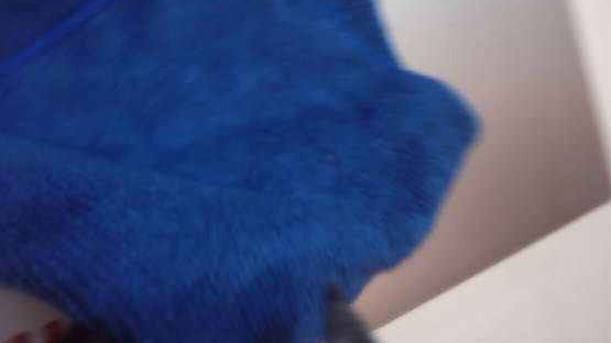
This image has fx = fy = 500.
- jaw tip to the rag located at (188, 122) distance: 7.5 centimetres
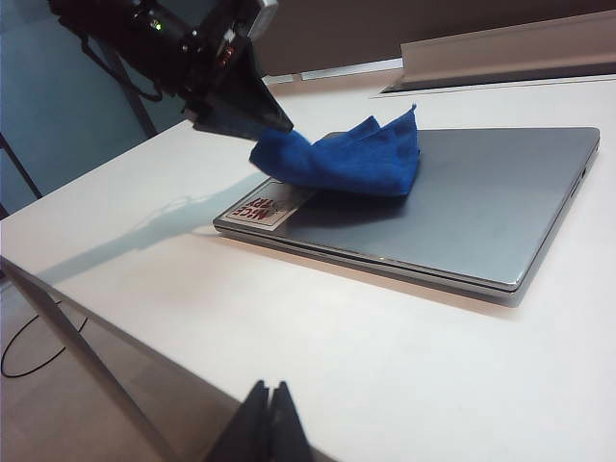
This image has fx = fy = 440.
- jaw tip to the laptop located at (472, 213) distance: 29.4 centimetres
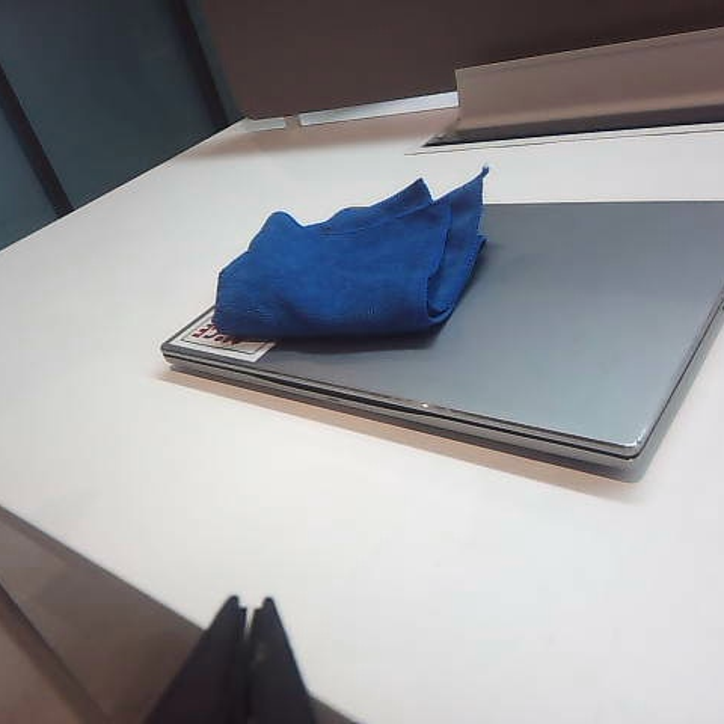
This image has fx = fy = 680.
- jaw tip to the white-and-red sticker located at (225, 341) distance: 37.0 centimetres
